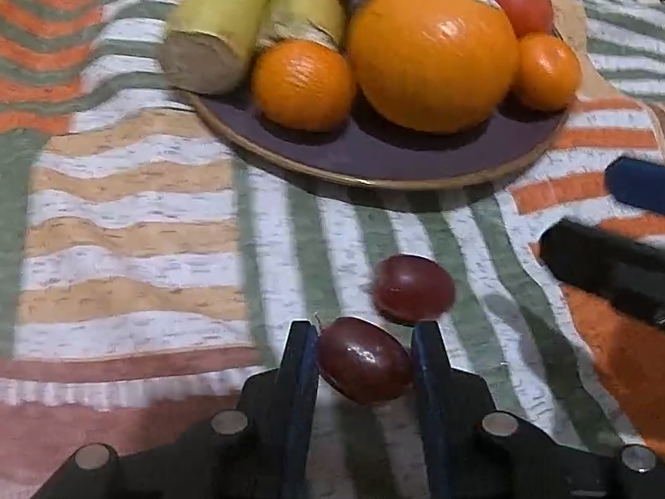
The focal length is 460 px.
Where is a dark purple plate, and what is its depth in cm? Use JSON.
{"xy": [373, 152], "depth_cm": 17.4}
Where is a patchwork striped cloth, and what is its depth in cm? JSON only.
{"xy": [22, 261], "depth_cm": 12.8}
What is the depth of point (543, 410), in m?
0.132
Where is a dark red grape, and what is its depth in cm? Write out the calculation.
Pixel: (364, 363)
Opposite edges: (321, 330), (403, 392)
Span in the image = √((403 − 321)² + (392 − 330)²) = 103 px
Real span ≈ 2.7 cm
Distance = focal length × real span / span in the image = 460 × 2.7 / 103 = 12.1 cm
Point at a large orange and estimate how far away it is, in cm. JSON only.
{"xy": [431, 51], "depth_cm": 14.9}
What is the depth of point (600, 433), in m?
0.123
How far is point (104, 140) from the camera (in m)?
0.162
